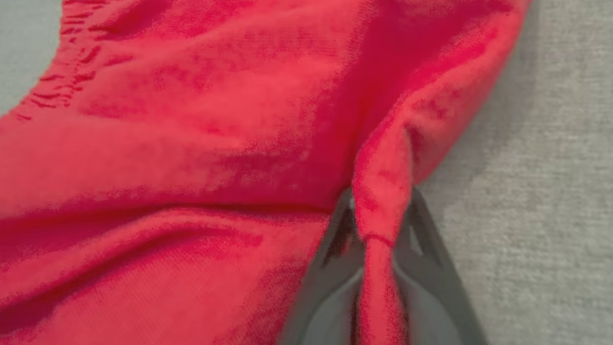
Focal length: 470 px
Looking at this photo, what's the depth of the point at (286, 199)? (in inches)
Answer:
Roughly 4.2 in.
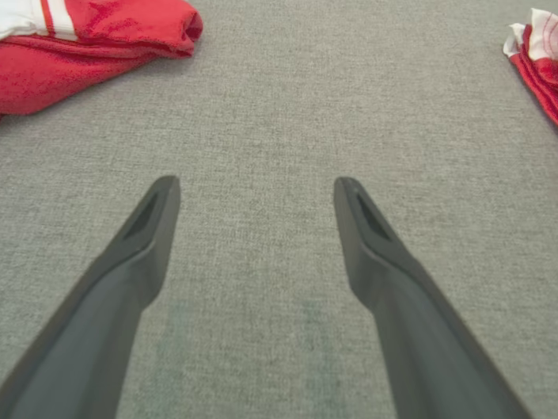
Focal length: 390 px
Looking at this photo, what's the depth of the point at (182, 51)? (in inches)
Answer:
Roughly 8.7 in.
